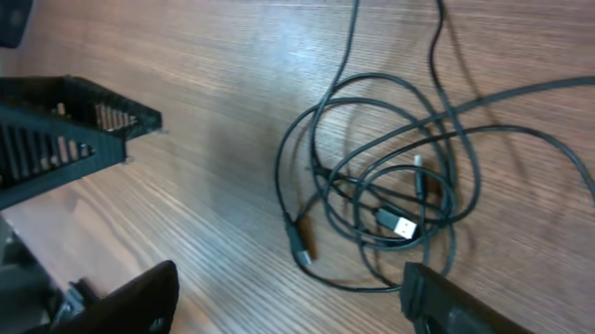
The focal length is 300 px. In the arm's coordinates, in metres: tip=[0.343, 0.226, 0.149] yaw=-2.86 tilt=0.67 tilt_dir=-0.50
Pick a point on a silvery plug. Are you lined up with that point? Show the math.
Silvery plug: pixel (405, 225)
Spot straight below the gripper: (394, 218)
Offset right in the picture ≈ 0.009 m
Offset up in the picture ≈ -0.005 m
Picture right, in the arm's axes = (cos(yaw), sin(yaw)) = (cos(-2.86), sin(-2.86)) = (-0.961, -0.278)
Picture up, in the arm's axes = (-sin(yaw), cos(yaw)) = (0.278, -0.961)
Move = offset right · picture right + offset up · picture up = 0.009 · (-0.961, -0.278) + (-0.005) · (0.278, -0.961) = (-0.010, 0.002) m
Goal = tip + move = (0.343, 0.226) + (-0.010, 0.002) = (0.333, 0.228) m
Length of the move = √((-0.010)² + 0.002²) = 0.010 m
Lined up (within 0.02 m)? 0.010 < 0.02, so yes
